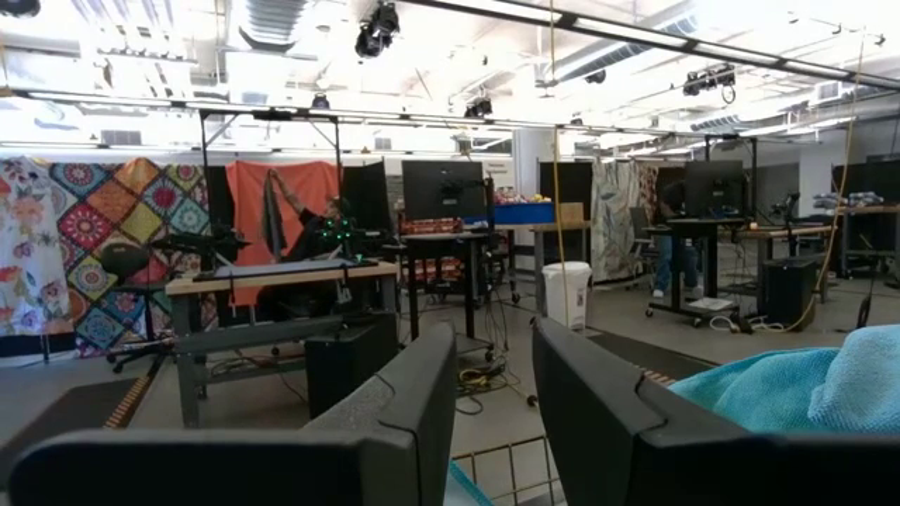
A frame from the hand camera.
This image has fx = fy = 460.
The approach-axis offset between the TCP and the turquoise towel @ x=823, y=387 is 0.135 m.
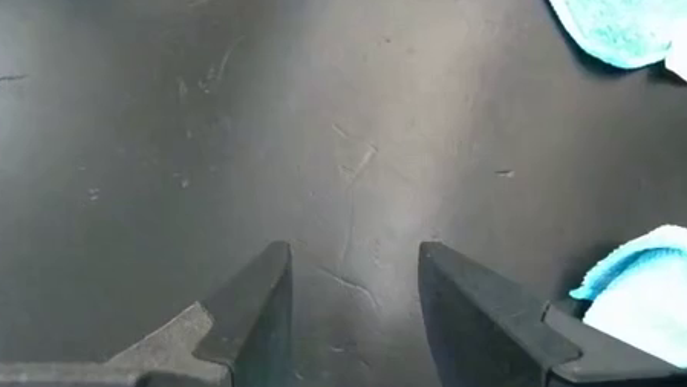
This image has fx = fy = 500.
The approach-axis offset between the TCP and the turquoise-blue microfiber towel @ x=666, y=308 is 0.056 m.
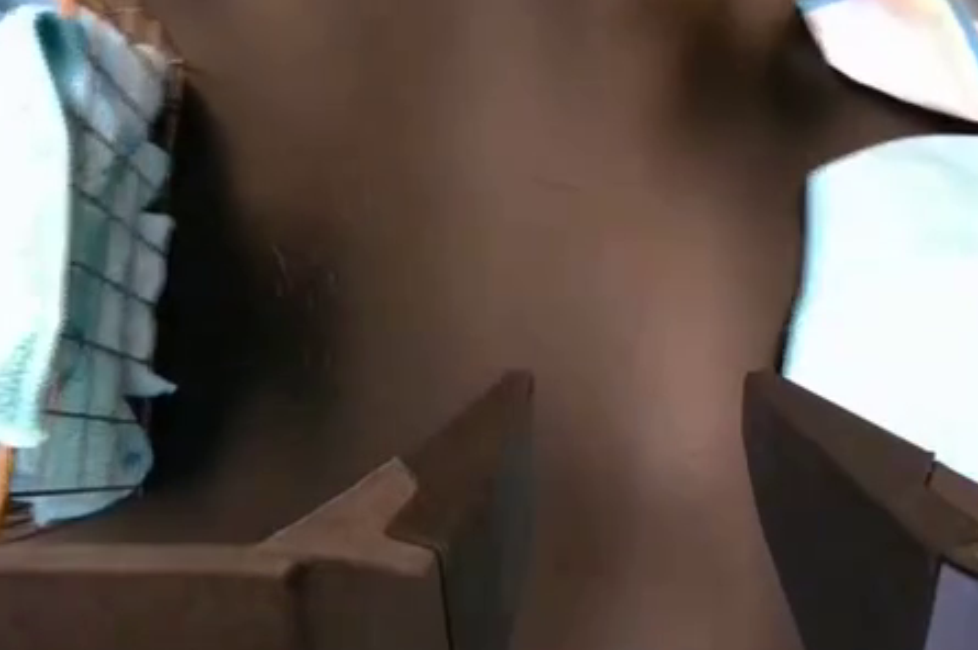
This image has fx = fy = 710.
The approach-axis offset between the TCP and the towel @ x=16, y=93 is 0.159 m.
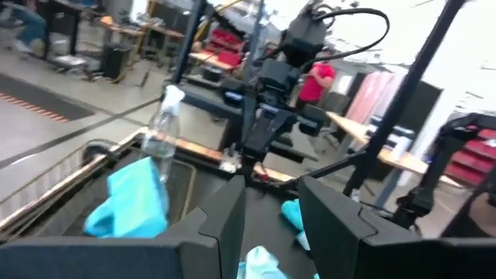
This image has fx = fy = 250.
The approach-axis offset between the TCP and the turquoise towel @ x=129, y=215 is 0.261 m.
